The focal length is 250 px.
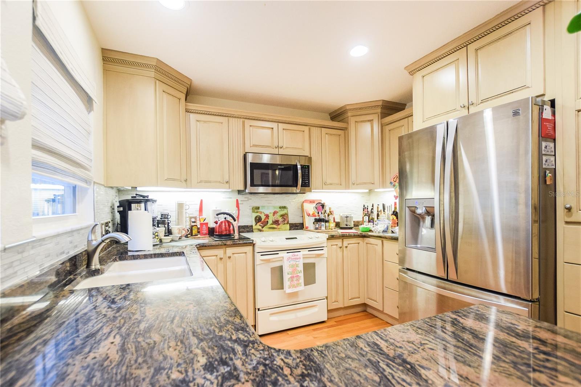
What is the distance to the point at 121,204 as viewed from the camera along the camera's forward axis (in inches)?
82.8

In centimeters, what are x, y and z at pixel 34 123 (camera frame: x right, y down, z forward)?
(-96, -26, 95)

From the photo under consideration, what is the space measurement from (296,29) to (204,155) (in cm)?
152

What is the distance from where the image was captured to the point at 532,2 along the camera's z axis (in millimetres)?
1530

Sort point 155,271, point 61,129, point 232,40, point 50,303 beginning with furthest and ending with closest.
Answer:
point 232,40 > point 155,271 > point 61,129 > point 50,303

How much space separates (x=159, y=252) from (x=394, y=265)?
219cm

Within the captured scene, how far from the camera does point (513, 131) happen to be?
150cm

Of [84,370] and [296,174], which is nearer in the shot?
[84,370]

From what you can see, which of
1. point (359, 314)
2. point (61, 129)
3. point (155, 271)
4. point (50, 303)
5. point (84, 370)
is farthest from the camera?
point (359, 314)

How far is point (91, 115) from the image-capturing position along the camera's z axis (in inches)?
67.8

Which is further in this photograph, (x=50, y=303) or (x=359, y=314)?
(x=359, y=314)

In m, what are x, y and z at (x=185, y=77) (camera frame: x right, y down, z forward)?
(-1.02, -1.14, 2.47)

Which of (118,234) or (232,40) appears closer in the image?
(118,234)

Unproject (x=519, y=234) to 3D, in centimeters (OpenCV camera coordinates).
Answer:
(132, 24, 146)

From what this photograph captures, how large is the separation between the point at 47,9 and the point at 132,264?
1.39 meters

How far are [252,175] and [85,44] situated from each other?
1708mm

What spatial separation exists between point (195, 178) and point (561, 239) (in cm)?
286

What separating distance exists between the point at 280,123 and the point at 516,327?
2812 millimetres

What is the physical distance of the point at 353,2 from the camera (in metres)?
1.58

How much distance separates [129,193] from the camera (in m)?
2.56

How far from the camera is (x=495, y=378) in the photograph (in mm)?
437

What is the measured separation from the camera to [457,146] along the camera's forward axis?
1.77 meters

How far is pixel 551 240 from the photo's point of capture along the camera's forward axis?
147 cm
